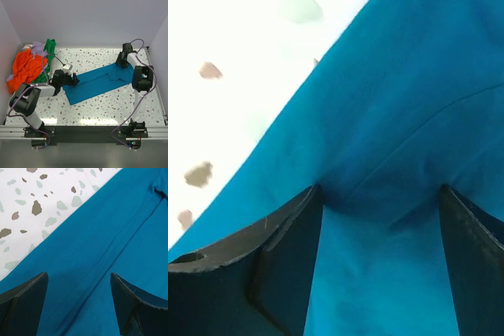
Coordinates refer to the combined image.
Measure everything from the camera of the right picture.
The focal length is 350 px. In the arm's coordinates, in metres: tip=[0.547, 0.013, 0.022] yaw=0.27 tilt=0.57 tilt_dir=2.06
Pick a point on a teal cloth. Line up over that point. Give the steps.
Teal cloth: pixel (445, 67)
Spot straight below the gripper: (379, 192)
Offset right in the picture ~ 0.025 m
Offset up in the picture ~ 0.054 m
Picture right, in the arm's axes = (cos(yaw), sin(yaw)) = (cos(0.27), sin(0.27)) = (0.964, 0.267)
Picture up, in the arm's axes = (-sin(yaw), cos(yaw)) = (-0.267, 0.964)
Move = offset right * picture right + offset up * picture up = 0.025 * (0.964, 0.267) + 0.054 * (-0.267, 0.964) = (0.010, 0.059) m
Goal = tip + move = (0.547, 0.013) + (0.010, 0.059) = (0.557, 0.072) m
Length of the move = sqrt(0.010**2 + 0.059**2) = 0.060 m
Lined up before moving (within 0.02 m)? 0.060 >= 0.02, so no
